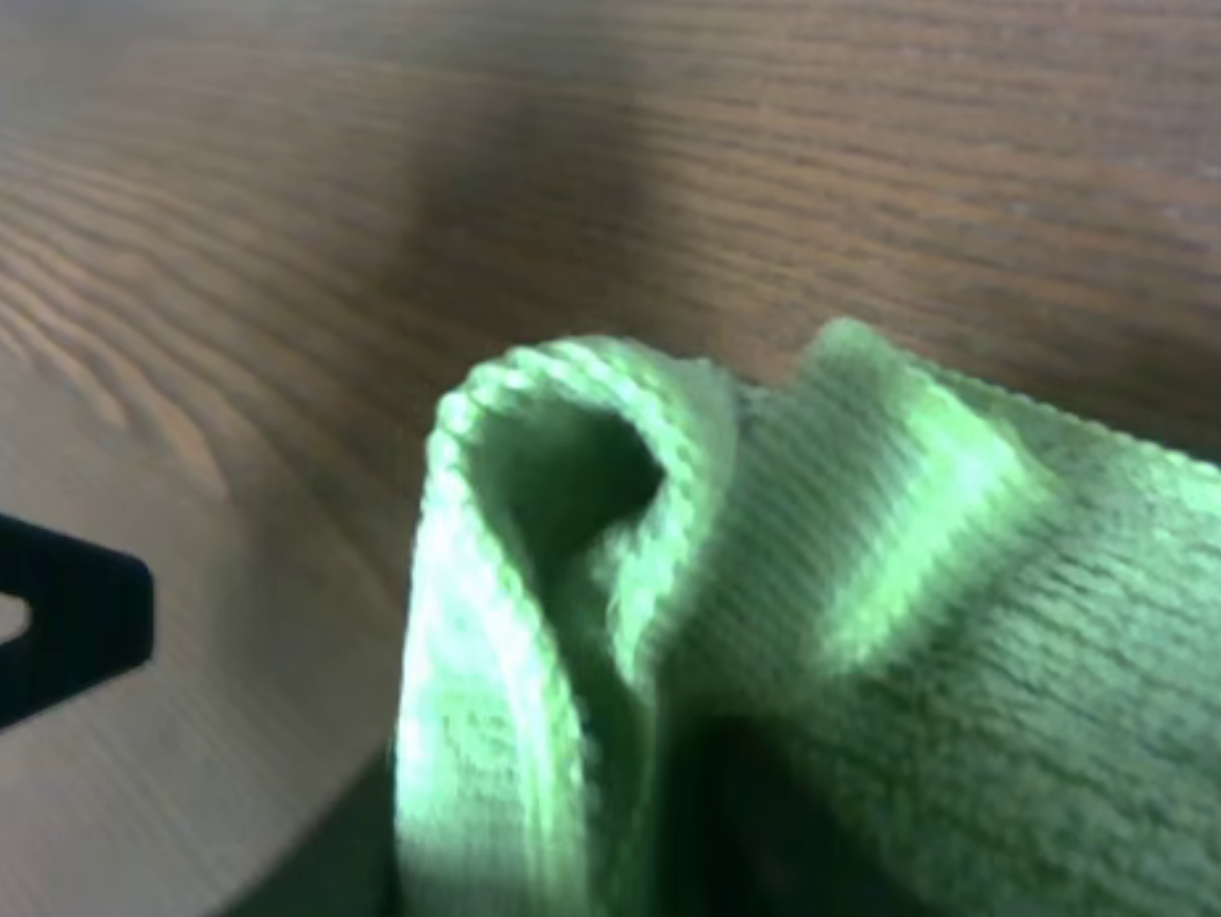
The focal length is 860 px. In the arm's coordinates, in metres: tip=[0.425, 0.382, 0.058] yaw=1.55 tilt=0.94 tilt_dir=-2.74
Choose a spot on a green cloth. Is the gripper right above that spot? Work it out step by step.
Green cloth: pixel (1055, 643)
Spot straight below the gripper: (750, 802)
Offset right in the image ≈ 0.051 m
Offset up in the image ≈ 0.015 m
Image right, in the arm's axes = (cos(yaw), sin(yaw)) = (cos(1.55), sin(1.55)) = (0.021, 1.000)
Image up, in the arm's axes = (-sin(yaw), cos(yaw)) = (-1.000, 0.021)
Move = offset right · image right + offset up · image up = 0.051 · (0.021, 1.000) + 0.015 · (-1.000, 0.021) = (-0.014, 0.051) m
New position = tip + move = (0.425, 0.382) + (-0.014, 0.051) = (0.411, 0.433) m
Length of the move = √((-0.014)² + 0.051²) = 0.053 m
Lined up (within 0.02 m)? 0.053 ≥ 0.02, so no
